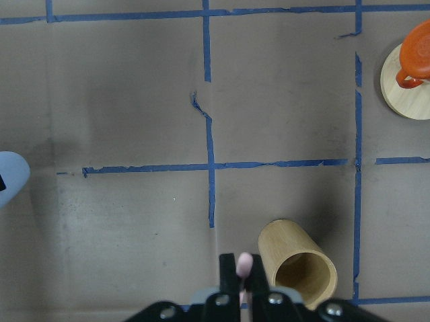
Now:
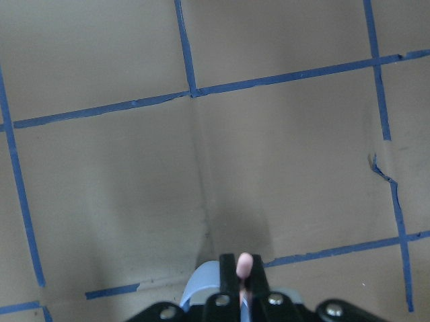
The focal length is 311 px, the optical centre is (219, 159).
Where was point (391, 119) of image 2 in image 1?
[212, 64]
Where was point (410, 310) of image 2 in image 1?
[211, 226]
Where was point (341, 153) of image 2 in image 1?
[167, 87]
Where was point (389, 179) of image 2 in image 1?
[204, 114]
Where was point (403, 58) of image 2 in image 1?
[229, 13]
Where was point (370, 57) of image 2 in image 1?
[201, 8]
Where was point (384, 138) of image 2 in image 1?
[205, 80]
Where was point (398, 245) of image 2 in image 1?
[207, 171]
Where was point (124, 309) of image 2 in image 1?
out of view
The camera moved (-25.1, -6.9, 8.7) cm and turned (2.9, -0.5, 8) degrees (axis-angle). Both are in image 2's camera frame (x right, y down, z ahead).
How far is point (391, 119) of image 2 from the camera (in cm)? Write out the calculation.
Same point in image 1: (212, 64)
Lens distortion: small
With the camera's turn undone = (212, 64) rotated by (-2.9, 0.5, -8) degrees = (203, 83)
Parallax in x = 203 - 391 = -188 px
Pixels from centre = 203 - 219 = -16 px
Depth = (focal length × move right - pixels from centre × move ahead) / parallax = (311 × (-25.1) - (-16) × 8.7) / (-188) = (-7806.1 - (-139.2)) / (-188) = -7666.9 / (-188) = 40.8 cm
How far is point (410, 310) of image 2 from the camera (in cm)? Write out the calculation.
Same point in image 1: (211, 226)
Lens distortion: small
With the camera's turn undone = (211, 226) rotated by (-2.9, 0.5, -8) degrees = (224, 243)
Parallax in x = 224 - 410 = -186 px
Pixels from centre = 224 - 219 = 5 px
Depth = (focal length × move right - pixels from centre × move ahead) / parallax = (311 × (-25.1) - 5 × 8.7) / (-186) = (-7806.1 - 43.5) / (-186) = -7849.6 / (-186) = 42.2 cm
